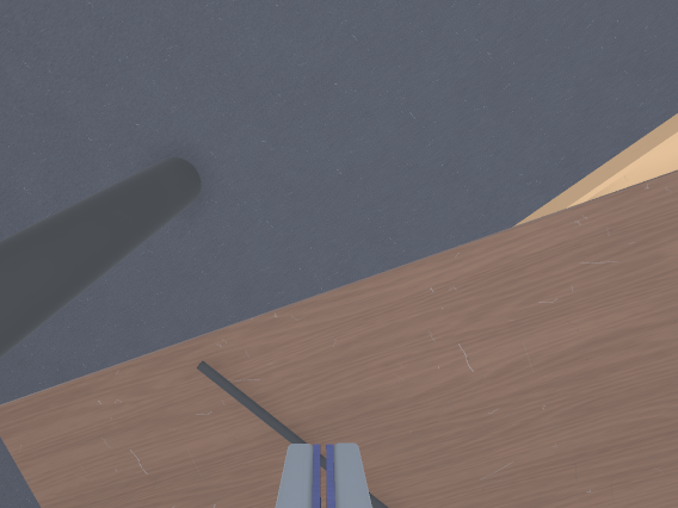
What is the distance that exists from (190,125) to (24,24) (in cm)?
31.3

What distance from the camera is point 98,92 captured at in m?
1.139

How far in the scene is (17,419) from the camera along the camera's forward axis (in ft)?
1.250

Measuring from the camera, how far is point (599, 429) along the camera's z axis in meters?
0.362

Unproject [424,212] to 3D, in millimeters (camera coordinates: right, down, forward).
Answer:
(146, -70, 1166)

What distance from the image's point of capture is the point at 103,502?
39.4cm

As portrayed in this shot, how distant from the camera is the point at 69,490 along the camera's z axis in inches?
15.46

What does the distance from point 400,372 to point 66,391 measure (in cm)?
18.4

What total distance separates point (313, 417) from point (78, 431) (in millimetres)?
133

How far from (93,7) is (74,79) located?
0.121 meters

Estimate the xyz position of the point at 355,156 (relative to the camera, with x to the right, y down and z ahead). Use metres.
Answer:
(0.027, -0.164, 1.145)

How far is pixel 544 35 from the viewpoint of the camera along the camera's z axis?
107.5cm

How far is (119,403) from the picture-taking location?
1.228 feet

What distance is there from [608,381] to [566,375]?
22 mm

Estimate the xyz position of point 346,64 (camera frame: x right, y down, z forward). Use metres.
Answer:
(0.013, -0.307, 1.104)

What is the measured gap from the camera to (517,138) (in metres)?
1.122

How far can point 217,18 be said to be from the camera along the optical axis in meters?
1.094
